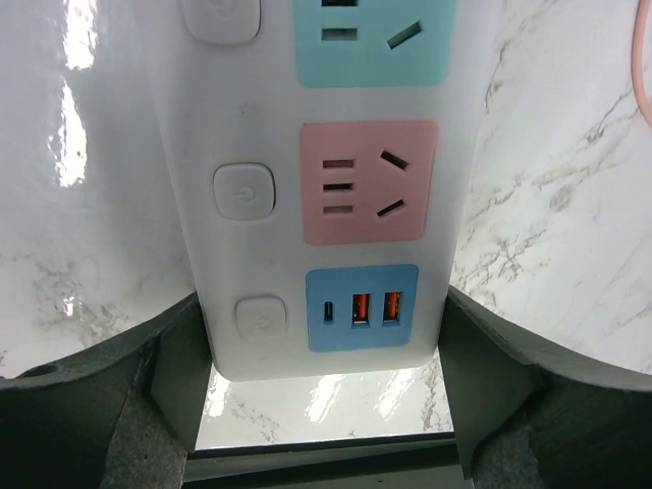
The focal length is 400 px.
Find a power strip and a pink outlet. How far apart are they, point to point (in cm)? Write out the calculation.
Power strip: pixel (318, 119), depth ≈ 9.4 cm
Pink outlet: pixel (365, 170), depth ≈ 10.2 cm
Offset in the image plane ≈ 1.6 cm
Depth offset = 10.2 − 9.4 = 0.8 cm
Distance = √(offset in the image plane² + depth offset²) = √(1.6² + 0.8²) = 1.8 cm
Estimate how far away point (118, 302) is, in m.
0.143
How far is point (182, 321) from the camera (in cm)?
11.1
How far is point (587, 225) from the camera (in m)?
0.201
